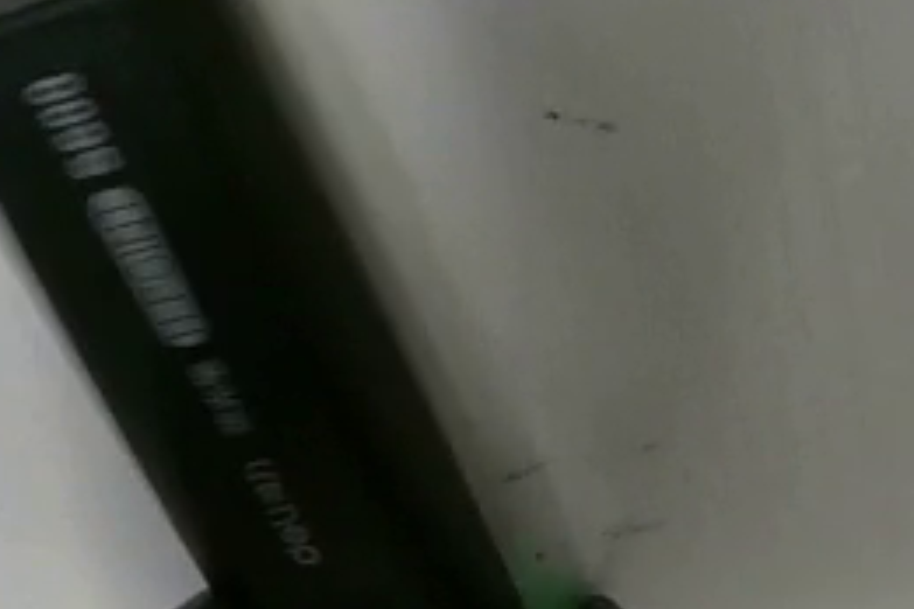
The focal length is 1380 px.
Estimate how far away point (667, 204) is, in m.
0.112
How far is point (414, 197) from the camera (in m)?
0.113
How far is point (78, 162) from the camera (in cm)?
10.1
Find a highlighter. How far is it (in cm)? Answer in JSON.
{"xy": [99, 78], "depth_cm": 9.7}
